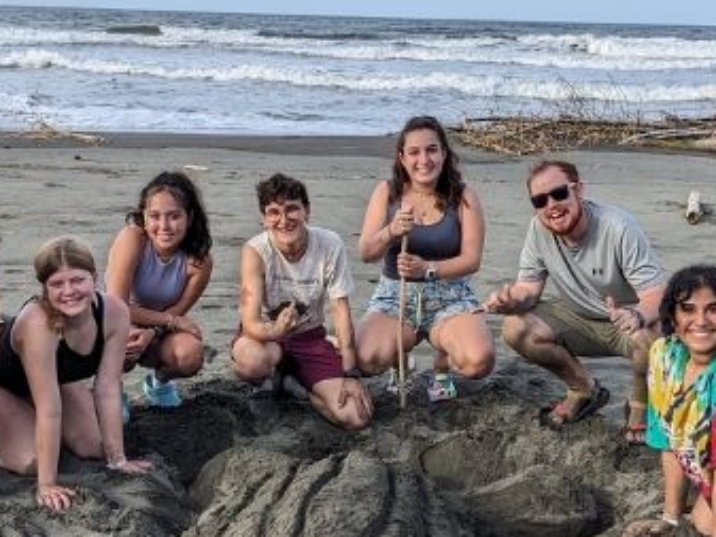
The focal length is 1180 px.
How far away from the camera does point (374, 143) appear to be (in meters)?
14.5

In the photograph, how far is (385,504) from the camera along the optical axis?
330cm

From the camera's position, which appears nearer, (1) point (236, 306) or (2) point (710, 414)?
(2) point (710, 414)

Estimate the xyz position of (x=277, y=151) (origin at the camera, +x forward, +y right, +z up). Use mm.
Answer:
(13151, -890, 1281)

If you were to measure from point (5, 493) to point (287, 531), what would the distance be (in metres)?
1.19

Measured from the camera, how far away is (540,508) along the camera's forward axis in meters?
3.86

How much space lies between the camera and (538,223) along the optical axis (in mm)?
4752

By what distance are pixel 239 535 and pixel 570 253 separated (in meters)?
2.10

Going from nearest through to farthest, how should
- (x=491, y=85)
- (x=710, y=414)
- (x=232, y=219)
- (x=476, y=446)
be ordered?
(x=710, y=414)
(x=476, y=446)
(x=232, y=219)
(x=491, y=85)

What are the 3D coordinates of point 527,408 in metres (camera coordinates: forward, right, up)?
(4.77, 0.69, -0.57)

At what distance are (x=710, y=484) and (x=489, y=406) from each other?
1557mm

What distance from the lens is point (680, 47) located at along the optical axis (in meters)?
35.3

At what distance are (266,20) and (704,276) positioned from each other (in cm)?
4962

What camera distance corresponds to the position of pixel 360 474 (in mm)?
3404

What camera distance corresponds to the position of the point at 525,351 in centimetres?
471

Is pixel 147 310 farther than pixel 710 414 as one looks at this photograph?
Yes

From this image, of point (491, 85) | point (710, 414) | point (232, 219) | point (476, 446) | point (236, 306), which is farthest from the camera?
point (491, 85)

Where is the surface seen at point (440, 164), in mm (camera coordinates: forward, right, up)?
(4842, 337, 420)

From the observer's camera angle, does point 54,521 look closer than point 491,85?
Yes

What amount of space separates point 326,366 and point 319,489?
4.84ft

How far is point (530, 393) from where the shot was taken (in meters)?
5.14

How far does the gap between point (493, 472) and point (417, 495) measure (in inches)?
32.8

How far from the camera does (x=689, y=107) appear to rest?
21.8 metres
